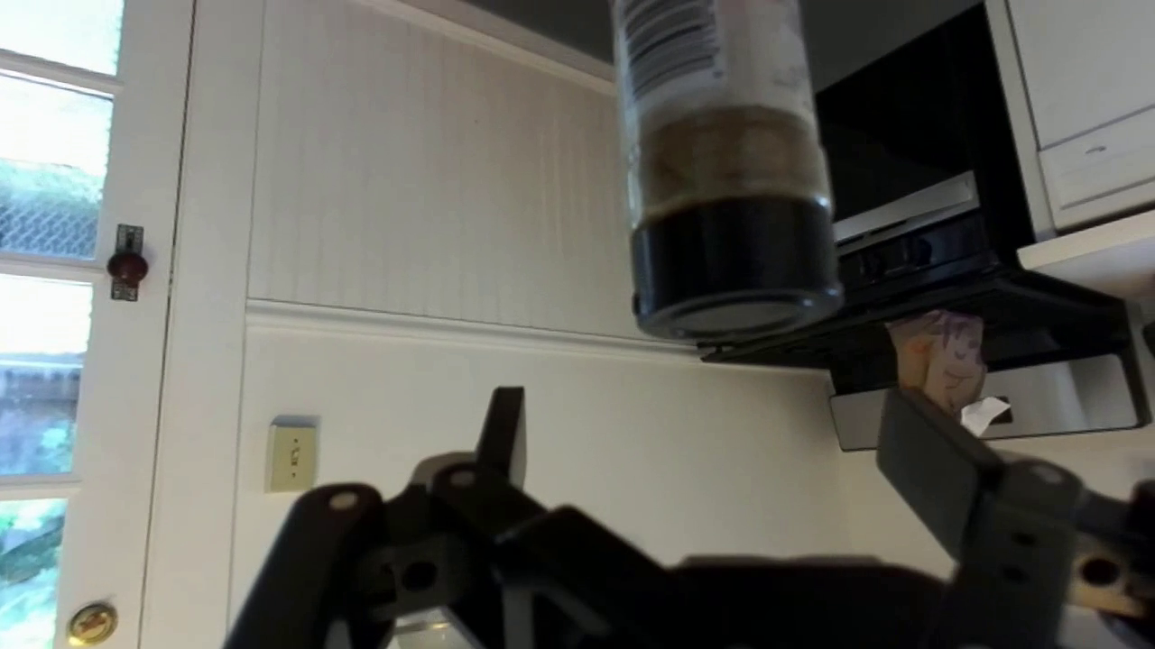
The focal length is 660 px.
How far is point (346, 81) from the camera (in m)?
1.405
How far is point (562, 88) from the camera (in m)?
1.776
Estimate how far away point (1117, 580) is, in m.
0.113
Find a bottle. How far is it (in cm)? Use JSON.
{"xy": [727, 183], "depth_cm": 13.1}
